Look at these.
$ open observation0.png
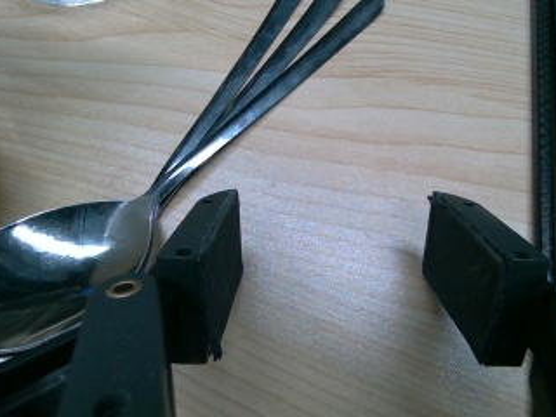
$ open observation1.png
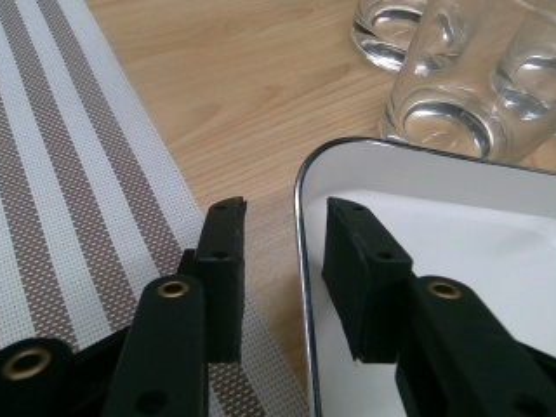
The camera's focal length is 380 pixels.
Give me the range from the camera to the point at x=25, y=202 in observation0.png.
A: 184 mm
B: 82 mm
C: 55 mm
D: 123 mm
D
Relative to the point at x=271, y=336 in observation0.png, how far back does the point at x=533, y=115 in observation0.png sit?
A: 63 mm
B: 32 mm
B
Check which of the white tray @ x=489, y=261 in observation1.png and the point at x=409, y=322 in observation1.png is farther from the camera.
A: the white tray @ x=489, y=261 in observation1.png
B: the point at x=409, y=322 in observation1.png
A
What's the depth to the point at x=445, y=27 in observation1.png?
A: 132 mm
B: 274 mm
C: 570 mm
A
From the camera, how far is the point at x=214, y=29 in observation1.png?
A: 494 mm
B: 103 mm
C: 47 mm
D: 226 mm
D
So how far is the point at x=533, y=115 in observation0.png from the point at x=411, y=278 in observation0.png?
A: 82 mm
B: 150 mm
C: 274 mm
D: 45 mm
A
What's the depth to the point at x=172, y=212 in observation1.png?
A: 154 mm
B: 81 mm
A
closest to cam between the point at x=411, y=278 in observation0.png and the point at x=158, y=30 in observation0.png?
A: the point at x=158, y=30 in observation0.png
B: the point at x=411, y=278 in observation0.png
B
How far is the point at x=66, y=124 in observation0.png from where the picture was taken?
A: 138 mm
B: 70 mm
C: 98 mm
A
